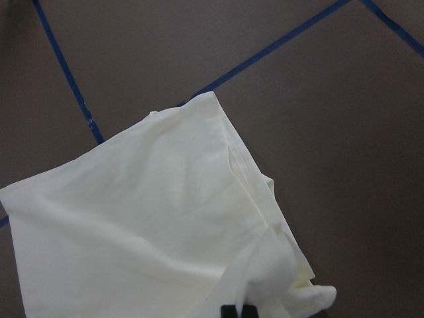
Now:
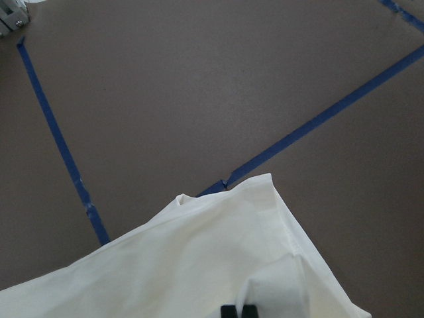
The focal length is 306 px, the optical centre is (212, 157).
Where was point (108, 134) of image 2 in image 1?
[103, 70]
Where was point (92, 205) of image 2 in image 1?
[93, 120]
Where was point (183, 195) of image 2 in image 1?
[154, 111]
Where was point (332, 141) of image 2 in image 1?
[263, 70]
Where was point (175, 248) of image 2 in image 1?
[148, 143]
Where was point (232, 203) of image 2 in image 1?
[188, 114]
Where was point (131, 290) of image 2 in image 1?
[118, 171]
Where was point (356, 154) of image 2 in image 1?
[279, 78]
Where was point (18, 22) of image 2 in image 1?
out of view
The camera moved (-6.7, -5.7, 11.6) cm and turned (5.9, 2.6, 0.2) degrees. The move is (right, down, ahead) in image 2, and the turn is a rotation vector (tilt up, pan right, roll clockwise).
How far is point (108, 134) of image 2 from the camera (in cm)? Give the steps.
Same point in image 1: (103, 70)
Lens distortion: small
Corrected for the turn = (103, 70) rotated by (-5.9, -2.6, -0.2) degrees = (90, 102)
Parallax in y = 102 - 134 = -32 px
Pixels from centre = 102 - 157 = -55 px
Depth = (focal length · move down - pixels from centre · move ahead) / parallax = (306 · (-5.7) - (-55) · 11.6) / (-32) = (-1744.2 - (-638)) / (-32) = -1106.2 / (-32) = 34.6 cm
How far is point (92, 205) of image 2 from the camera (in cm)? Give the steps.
Same point in image 1: (93, 120)
Lens distortion: small
Corrected for the turn = (93, 120) rotated by (-5.9, -2.6, -0.2) degrees = (78, 152)
Parallax in y = 152 - 205 = -53 px
Pixels from centre = 152 - 157 = -5 px
Depth = (focal length · move down - pixels from centre · move ahead) / parallax = (306 · (-5.7) - (-5) · 11.6) / (-53) = (-1744.2 - (-58)) / (-53) = -1686.2 / (-53) = 31.8 cm
